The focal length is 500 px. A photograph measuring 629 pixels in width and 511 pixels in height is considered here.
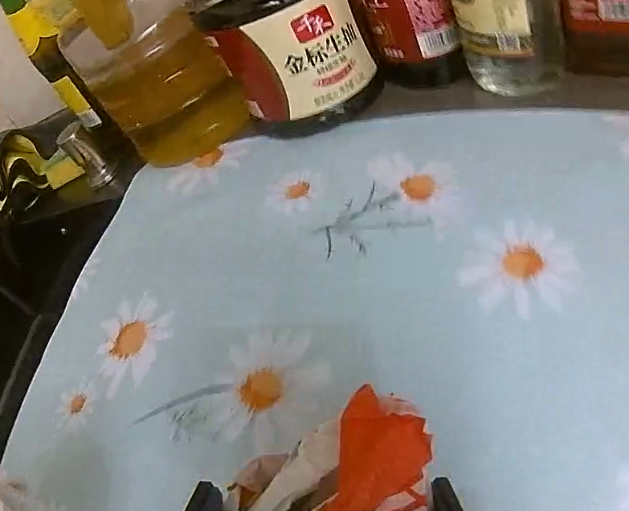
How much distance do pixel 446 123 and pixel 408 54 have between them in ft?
0.182

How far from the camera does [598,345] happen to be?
17.5cm

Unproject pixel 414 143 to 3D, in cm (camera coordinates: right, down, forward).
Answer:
(5.9, -7.0, 29.1)

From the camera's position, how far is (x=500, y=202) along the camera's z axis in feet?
0.783

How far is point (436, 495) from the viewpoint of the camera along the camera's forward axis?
0.097 meters

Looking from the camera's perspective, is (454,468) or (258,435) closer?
(454,468)

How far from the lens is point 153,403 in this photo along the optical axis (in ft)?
0.799

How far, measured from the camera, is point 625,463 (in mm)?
142

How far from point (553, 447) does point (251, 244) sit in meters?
0.196

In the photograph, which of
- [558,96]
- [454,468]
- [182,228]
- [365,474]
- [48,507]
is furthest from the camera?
[182,228]

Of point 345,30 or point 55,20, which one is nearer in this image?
point 345,30

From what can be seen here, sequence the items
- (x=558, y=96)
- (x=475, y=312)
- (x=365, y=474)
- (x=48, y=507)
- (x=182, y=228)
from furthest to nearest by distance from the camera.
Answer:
(x=182, y=228)
(x=558, y=96)
(x=48, y=507)
(x=475, y=312)
(x=365, y=474)

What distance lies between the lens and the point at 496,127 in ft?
0.901

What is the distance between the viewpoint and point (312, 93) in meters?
0.308

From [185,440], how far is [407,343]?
0.382ft

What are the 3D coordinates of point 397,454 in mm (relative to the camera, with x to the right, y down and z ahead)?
(17, 40, 93)

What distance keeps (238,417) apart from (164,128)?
0.796ft

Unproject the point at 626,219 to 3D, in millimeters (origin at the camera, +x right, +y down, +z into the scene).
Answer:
(149, -26, 205)

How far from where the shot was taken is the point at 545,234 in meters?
0.217

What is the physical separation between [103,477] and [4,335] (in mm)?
536

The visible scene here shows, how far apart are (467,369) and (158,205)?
25.9cm

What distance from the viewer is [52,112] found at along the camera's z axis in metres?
0.537

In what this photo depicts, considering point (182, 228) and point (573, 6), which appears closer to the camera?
point (573, 6)
